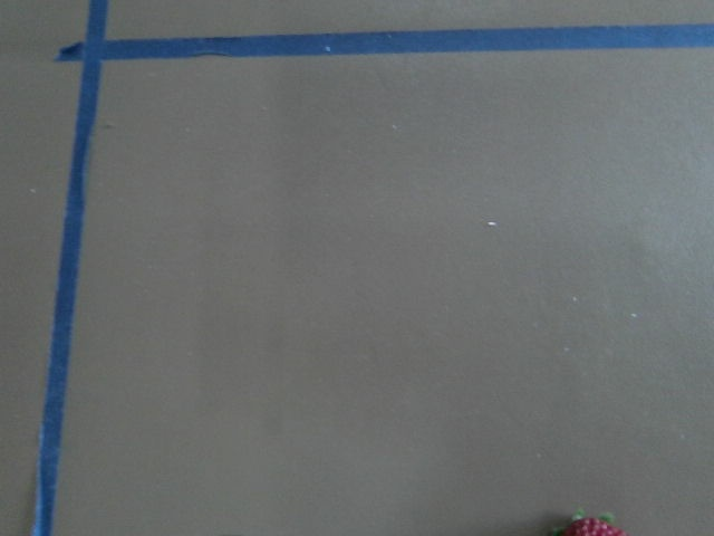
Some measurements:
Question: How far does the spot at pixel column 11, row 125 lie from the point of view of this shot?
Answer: Close to 24.4 cm.

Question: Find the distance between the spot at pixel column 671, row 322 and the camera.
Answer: Close to 20.4 cm.

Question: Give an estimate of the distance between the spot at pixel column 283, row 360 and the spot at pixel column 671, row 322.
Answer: approx 15.7 cm

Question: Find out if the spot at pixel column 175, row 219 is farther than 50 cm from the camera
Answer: No.

